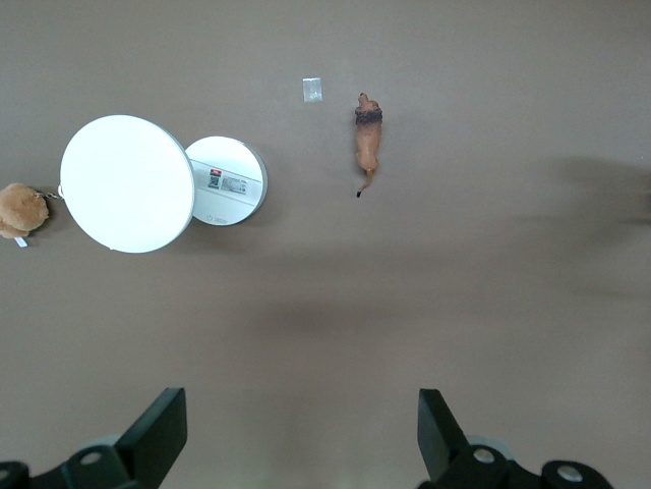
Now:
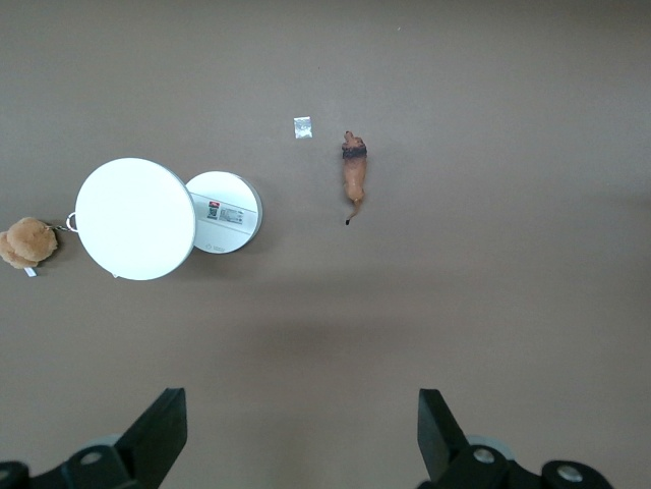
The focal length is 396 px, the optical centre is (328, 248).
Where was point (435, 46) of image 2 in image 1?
out of view
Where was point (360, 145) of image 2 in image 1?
[376, 109]
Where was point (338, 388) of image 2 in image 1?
[344, 368]
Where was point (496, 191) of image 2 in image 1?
[520, 163]
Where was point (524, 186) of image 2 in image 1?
[550, 159]
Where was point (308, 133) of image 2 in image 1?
[318, 96]
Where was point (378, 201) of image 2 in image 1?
[392, 172]
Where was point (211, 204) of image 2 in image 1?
[212, 172]
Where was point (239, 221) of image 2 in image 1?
[242, 191]
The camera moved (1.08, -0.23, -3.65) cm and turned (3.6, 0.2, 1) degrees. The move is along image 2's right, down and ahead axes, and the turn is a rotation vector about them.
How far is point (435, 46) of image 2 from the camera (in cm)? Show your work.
Same point in image 1: out of view, so can't triangulate
Depth ≈ 56.0 cm
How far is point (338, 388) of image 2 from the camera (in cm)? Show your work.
Same point in image 1: (344, 368)
Lens distortion: small
Without the rotation = (344, 368) rotated by (-3.6, -0.2, -1) degrees = (345, 395)
Parallax in x = 345 - 338 = 7 px, too small to triangulate
Depth ≈ 63.6 cm
